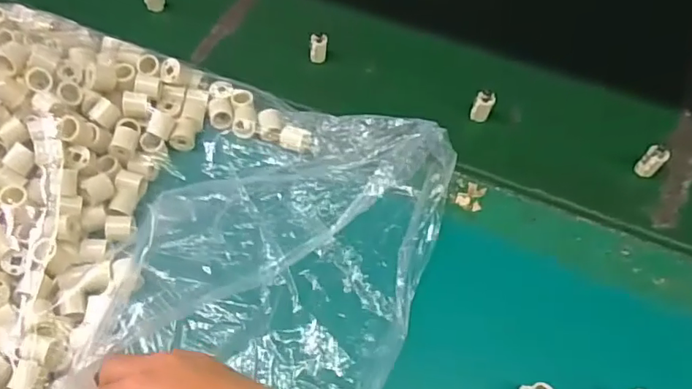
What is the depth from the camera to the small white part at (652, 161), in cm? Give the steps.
Edges: (664, 146), (639, 177)
Physical size parallel to the image plane: about 3.0 cm
Size in the image = sqrt((664 - 639)^2 + (177 - 146)^2) = 40 px
Focal length: about 540 px
Distance = focal length * physical size / size in the image = 540 * 3.0 / 40 = 40.5 cm
